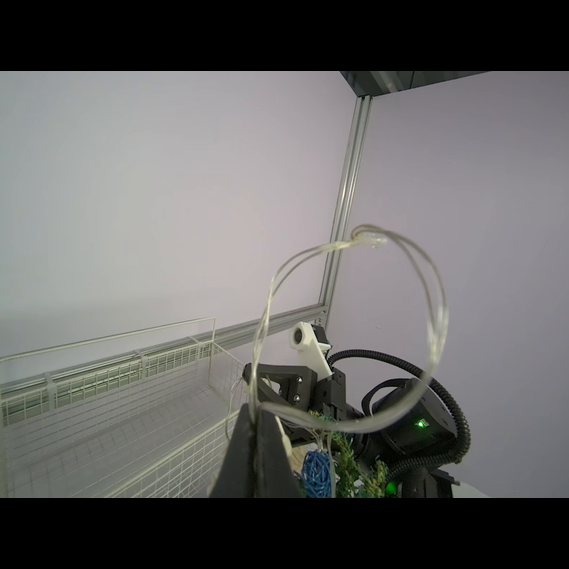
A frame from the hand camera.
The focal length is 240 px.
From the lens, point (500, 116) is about 520 mm away.
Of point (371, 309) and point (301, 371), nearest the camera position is point (301, 371).
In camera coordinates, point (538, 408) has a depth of 529 mm.
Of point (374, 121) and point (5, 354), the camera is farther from point (374, 121).
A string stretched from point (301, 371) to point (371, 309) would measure 467 mm.
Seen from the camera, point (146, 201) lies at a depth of 295 mm.
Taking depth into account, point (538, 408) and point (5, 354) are 859 mm apart.
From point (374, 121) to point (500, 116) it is 250 mm.
